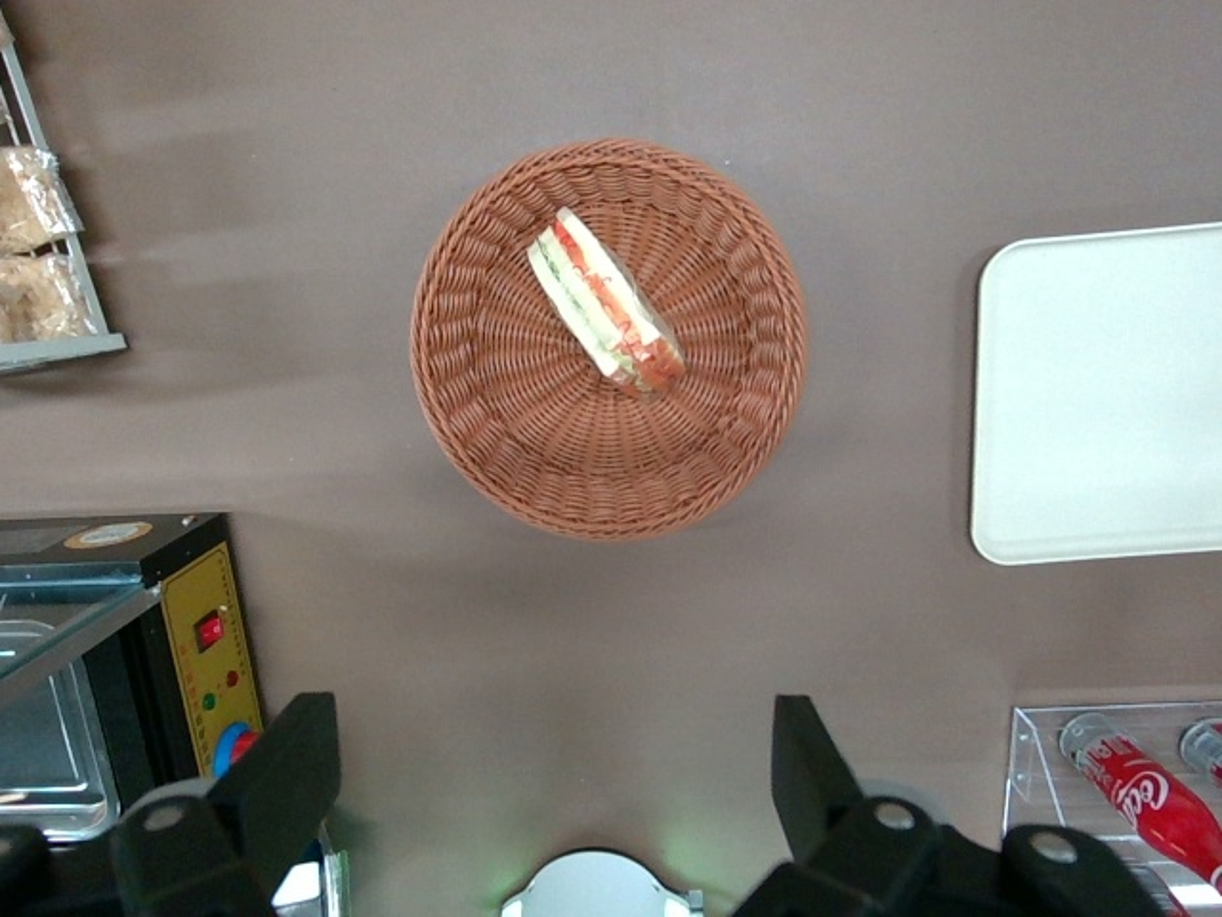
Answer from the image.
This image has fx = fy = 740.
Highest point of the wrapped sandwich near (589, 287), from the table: 13.4 cm
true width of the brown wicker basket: 28.7 cm
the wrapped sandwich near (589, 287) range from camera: 49.7 cm
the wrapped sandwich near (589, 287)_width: 5.2 cm
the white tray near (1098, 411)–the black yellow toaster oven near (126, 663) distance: 77.8 cm
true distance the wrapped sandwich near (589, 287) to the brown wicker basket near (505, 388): 13.7 cm
